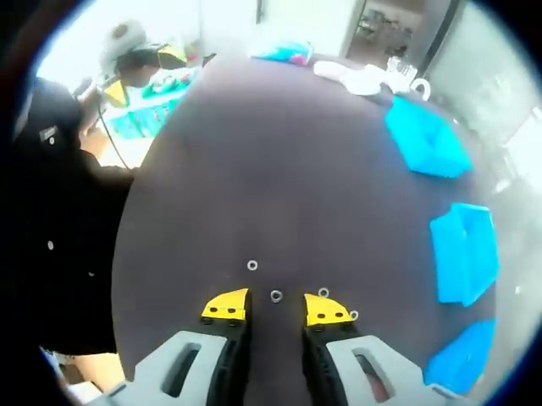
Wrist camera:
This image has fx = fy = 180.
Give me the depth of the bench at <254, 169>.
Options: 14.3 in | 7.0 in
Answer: 7.0 in
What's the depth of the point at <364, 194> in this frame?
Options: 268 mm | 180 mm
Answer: 180 mm
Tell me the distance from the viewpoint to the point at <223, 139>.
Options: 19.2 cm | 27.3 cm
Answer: 19.2 cm
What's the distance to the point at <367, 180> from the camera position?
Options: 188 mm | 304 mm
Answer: 188 mm
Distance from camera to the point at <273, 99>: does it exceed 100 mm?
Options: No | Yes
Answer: Yes
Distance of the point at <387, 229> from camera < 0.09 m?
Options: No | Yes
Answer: No
